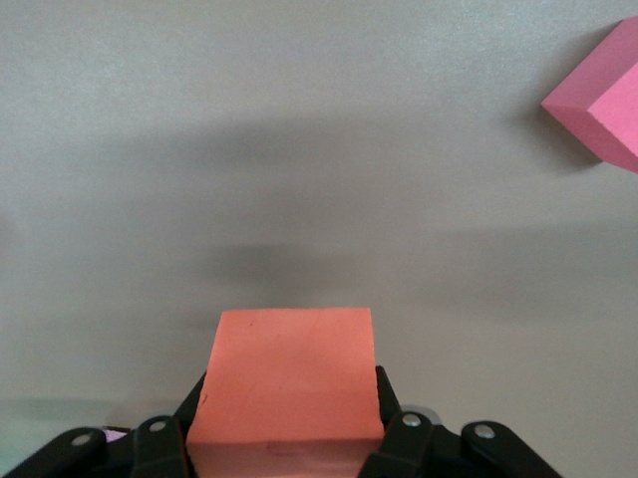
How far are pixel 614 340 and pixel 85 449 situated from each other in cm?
35.1

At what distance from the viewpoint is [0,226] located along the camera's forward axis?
0.338 metres

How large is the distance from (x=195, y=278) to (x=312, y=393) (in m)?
0.227

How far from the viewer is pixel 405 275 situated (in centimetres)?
30.2

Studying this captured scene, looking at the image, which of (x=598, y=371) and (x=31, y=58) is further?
(x=598, y=371)

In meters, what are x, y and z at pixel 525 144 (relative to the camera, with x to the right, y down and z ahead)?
(0.135, -0.063, 0.253)

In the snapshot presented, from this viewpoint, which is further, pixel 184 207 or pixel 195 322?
pixel 195 322

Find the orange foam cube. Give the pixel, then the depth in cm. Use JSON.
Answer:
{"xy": [287, 383], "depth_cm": 13.4}

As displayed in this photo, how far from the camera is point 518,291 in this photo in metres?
0.293

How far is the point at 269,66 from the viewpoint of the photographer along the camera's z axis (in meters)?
0.257

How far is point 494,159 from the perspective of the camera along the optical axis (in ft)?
0.852

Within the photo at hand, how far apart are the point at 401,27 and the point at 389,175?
0.094 m

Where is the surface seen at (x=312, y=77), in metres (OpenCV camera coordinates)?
(-0.006, -0.109, 0.256)

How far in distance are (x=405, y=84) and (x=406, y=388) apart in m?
0.254

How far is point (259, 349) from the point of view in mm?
148

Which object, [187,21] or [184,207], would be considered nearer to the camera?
[187,21]

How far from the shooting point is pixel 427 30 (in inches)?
9.33

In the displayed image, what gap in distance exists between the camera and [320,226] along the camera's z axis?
0.296 meters
